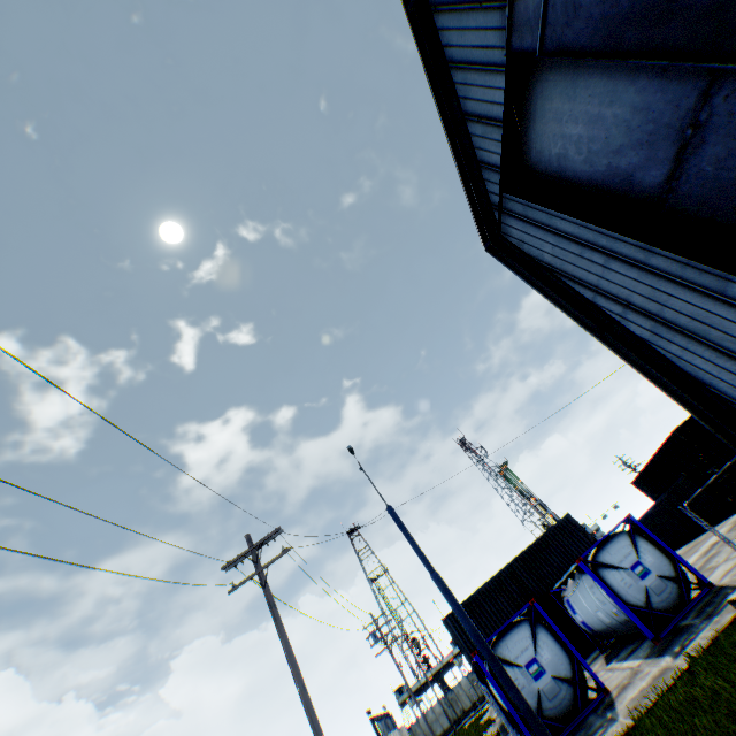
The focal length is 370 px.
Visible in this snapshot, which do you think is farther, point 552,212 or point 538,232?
point 538,232

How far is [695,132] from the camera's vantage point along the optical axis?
7516 mm

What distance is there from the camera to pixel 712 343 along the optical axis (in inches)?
353

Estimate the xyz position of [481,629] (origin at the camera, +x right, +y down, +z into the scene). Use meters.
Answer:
(7.59, 17.54, 24.67)

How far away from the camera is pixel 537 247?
12.0m

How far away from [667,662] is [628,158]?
42.7ft

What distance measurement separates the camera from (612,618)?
14133 millimetres

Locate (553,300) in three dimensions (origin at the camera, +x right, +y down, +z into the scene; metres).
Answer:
(6.15, -2.23, 12.19)

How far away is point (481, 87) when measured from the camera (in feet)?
34.8

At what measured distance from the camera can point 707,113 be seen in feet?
23.6

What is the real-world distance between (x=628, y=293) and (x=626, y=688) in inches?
445

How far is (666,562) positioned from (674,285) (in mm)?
10665

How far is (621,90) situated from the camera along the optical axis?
8188 mm

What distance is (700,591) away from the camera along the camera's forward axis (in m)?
12.7

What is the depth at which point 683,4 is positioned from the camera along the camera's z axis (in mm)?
6238

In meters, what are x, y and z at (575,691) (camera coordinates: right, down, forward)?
(6.68, 10.42, 11.84)

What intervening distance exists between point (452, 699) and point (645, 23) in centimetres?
6811

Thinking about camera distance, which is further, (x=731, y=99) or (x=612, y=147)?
(x=612, y=147)

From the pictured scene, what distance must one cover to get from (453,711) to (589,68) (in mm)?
67729

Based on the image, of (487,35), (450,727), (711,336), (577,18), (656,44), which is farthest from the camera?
(450,727)

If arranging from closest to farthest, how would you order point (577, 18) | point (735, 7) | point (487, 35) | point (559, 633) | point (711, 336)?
point (735, 7), point (577, 18), point (711, 336), point (487, 35), point (559, 633)

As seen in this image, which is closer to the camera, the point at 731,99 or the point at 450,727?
the point at 731,99

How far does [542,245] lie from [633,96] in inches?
167
